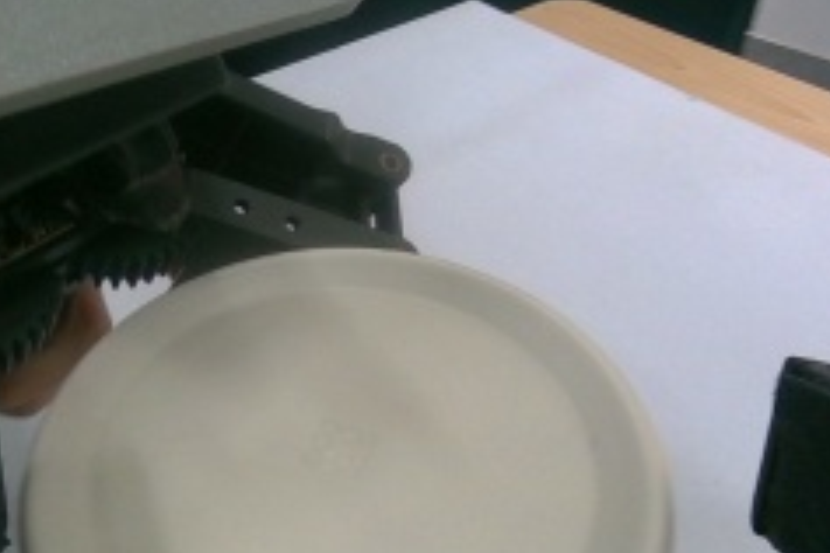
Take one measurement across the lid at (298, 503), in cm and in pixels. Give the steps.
Real size ≈ 6.2 cm
Edge pixels: (25, 506), (666, 500)
Size in pixels = √((666 − 25)² + (506 − 500)²) = 641 px
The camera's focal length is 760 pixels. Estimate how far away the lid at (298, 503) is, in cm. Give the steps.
Depth = focal length × real size ÷ size in pixels = 760 × 6.2 ÷ 641 = 7.4 cm
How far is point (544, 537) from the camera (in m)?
0.072
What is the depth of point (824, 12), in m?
1.608
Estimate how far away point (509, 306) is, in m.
0.091
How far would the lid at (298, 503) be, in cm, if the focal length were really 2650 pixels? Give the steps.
Depth = focal length × real size ÷ size in pixels = 2650 × 6.2 ÷ 641 = 25.6 cm
